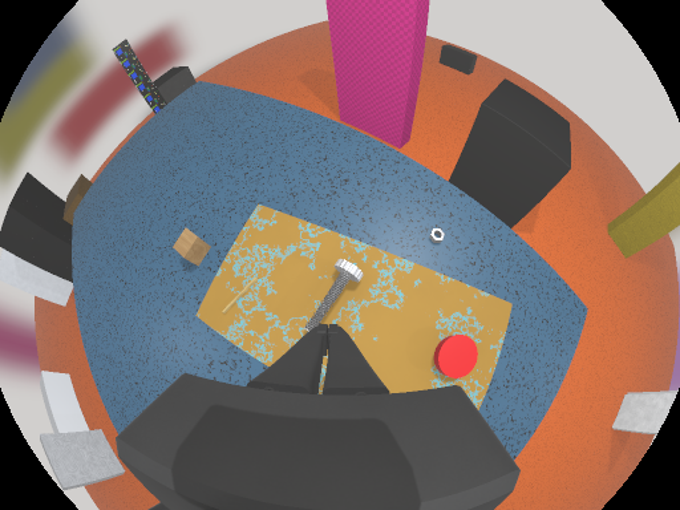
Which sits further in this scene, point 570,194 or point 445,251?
point 570,194

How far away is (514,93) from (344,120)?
1.190 metres

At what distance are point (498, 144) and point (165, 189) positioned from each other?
4.152ft

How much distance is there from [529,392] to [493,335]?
0.425 ft

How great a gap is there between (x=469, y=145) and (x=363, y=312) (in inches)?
42.54

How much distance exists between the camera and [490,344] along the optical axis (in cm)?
25.5

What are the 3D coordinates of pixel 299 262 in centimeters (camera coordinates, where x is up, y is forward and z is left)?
(-1.1, 32.4, 5.8)

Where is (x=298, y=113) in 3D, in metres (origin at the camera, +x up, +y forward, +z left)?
(0.339, 0.466, 0.100)

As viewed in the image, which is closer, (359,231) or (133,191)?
(359,231)

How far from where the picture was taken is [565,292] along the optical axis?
0.263 meters

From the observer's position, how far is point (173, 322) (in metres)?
0.307

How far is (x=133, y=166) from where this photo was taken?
0.506m

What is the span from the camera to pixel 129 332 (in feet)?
0.993

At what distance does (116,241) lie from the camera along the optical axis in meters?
0.393

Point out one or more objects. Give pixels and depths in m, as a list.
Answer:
- nut (436, 231): 0.320 m
- bolt (335, 290): 0.279 m
- cap (456, 356): 0.240 m
- cube (191, 247): 0.310 m

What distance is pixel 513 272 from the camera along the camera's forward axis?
11.40 inches

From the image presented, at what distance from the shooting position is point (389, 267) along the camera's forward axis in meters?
0.310

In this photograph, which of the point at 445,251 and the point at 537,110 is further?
the point at 537,110
